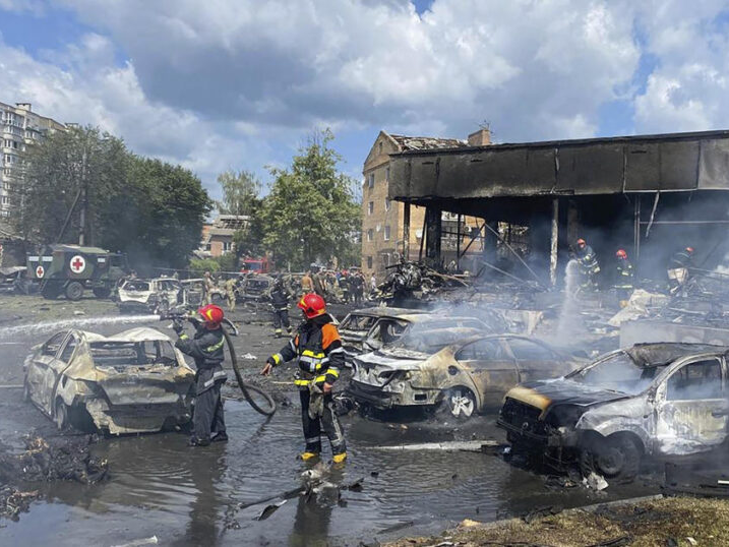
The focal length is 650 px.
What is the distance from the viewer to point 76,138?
148ft

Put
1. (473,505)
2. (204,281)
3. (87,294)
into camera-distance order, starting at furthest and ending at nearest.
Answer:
(87,294), (204,281), (473,505)

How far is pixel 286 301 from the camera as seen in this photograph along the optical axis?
807 inches

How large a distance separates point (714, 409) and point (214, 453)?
5.66 meters

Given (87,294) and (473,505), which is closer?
(473,505)

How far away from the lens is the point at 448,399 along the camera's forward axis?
9241 millimetres

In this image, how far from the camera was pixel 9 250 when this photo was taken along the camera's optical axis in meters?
45.0

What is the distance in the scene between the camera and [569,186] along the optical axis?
18430mm

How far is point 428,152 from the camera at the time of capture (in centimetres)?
2068

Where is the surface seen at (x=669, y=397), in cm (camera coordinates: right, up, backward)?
(327, -133, -670)

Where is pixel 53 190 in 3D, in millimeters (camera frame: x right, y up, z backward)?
(-20197, 5417, -44420)

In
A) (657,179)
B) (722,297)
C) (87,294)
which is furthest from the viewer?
(87,294)

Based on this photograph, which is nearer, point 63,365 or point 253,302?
point 63,365

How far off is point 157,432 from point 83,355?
1.33 metres

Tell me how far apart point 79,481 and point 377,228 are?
43428 millimetres

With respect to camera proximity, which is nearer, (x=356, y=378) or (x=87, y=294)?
(x=356, y=378)

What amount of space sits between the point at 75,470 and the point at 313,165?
34.4 meters

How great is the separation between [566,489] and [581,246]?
1069 cm

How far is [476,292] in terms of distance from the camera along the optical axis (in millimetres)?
18102

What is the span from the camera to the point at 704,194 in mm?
17857

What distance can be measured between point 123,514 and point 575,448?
4.31 meters

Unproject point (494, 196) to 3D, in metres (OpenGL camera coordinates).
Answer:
(3.97, 2.34, -19.50)

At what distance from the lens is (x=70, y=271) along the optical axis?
30400 mm
